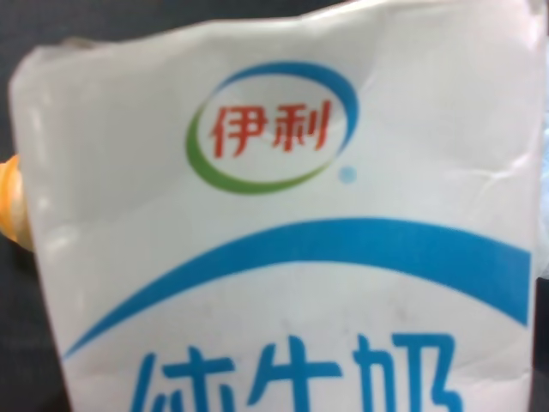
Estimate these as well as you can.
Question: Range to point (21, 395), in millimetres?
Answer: 270 mm

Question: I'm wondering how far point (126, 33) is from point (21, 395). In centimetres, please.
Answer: 25.6 cm

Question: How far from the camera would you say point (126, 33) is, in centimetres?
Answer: 39.1 cm

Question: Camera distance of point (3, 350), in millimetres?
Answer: 278 mm

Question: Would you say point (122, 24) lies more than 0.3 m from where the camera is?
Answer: yes

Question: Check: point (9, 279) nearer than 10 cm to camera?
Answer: no

